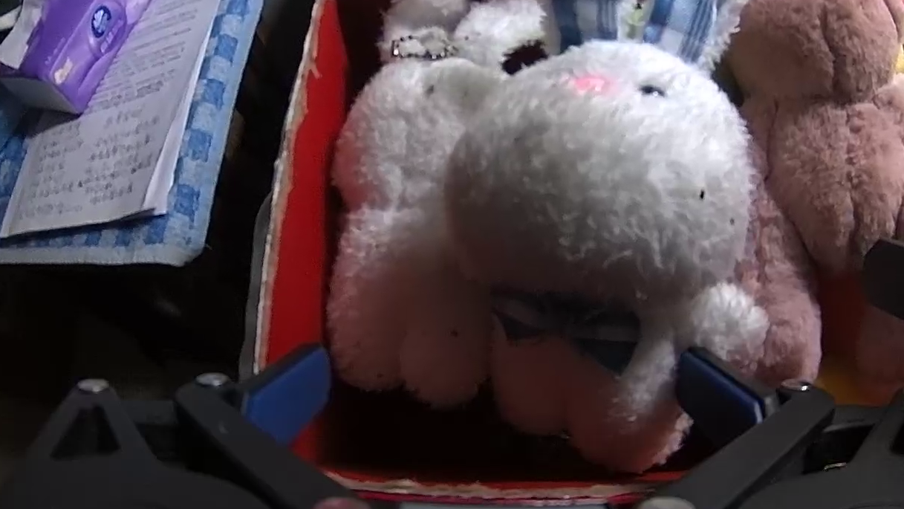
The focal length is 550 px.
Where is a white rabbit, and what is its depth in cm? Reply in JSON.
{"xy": [599, 183], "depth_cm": 10.9}
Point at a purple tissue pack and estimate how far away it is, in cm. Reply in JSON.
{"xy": [87, 18], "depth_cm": 34.1}
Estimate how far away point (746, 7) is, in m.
0.160
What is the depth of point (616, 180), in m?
0.109
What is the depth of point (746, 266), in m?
0.157
